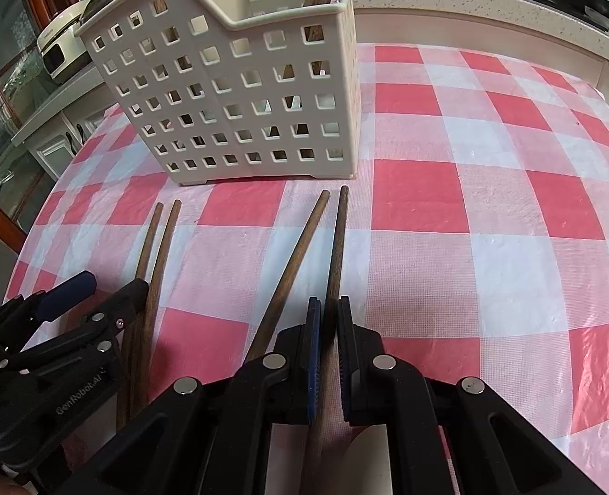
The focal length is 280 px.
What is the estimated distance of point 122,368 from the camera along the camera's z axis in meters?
0.097

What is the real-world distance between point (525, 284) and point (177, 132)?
22.2 cm

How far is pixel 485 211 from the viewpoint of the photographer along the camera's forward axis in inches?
5.58

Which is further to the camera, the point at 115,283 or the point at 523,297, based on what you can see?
the point at 115,283

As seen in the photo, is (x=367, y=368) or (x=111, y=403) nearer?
(x=367, y=368)

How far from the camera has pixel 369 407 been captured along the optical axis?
0.218ft

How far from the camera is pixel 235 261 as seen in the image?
160mm

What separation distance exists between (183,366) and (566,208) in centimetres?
25.5

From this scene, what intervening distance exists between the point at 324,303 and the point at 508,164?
0.521 ft

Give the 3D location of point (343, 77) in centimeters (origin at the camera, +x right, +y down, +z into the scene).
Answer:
(1.6, -7.7, 11.1)

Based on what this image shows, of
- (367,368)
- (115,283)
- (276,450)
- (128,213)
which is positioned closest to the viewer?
(367,368)

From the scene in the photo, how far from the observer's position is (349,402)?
0.227ft

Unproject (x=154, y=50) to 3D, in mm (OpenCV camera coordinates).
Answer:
(-81, -100, 105)

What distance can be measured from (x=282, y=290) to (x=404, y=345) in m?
0.066

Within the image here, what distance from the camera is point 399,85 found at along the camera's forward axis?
22.8cm

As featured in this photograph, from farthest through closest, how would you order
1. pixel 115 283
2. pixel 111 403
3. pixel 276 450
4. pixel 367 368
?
pixel 115 283 → pixel 111 403 → pixel 276 450 → pixel 367 368

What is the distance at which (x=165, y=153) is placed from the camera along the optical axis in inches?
6.91

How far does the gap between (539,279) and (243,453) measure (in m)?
0.156

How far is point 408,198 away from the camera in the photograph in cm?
15.7

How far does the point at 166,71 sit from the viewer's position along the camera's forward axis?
11.6 cm

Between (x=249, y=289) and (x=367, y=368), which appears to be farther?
(x=249, y=289)

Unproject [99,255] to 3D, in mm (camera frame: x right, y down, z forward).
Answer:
(-173, 8, 193)

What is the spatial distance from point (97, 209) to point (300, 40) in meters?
0.251
